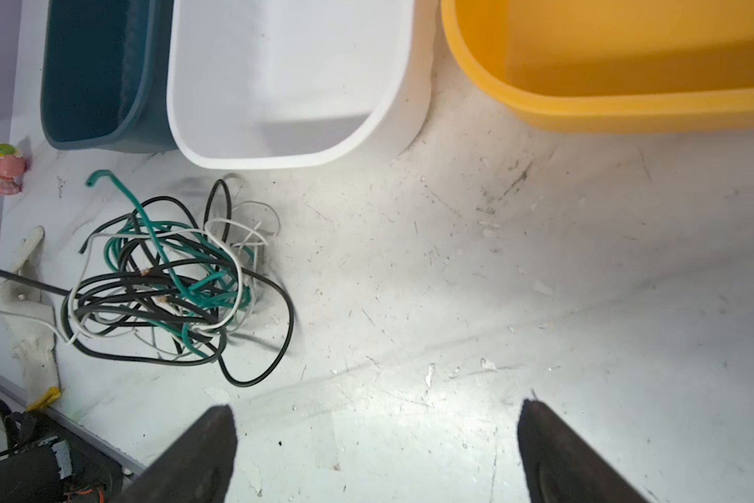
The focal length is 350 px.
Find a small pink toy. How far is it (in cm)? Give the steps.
Location: (3, 163)
Endpoints: (3, 195), (5, 143)
Size in the image = √((5 − 3)² + (195 − 143)²) = 52 px
Real size ≈ 6.4 cm
Depth = focal length × real size / size in the image = 350 × 6.4 / 52 = 43.1 cm
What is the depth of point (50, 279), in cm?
41.7
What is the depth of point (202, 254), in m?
0.247
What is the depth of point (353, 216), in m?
0.225
